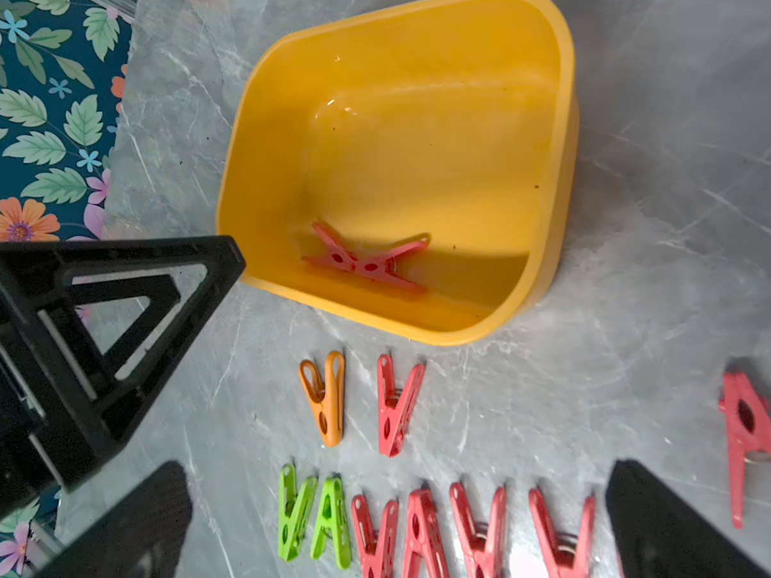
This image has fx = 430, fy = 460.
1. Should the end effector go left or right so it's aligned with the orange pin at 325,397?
Left.
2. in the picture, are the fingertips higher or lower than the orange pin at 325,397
Lower.
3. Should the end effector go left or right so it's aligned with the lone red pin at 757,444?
Right.
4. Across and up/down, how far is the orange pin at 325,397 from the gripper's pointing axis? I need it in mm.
Left by 41mm, then down by 133mm.
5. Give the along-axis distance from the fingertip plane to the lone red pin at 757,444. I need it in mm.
56mm.
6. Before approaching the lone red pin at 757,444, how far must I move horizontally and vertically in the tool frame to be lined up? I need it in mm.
Right by 145mm, then down by 54mm.
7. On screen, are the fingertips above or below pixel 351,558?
Above.
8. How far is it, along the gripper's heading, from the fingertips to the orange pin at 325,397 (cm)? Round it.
16cm.
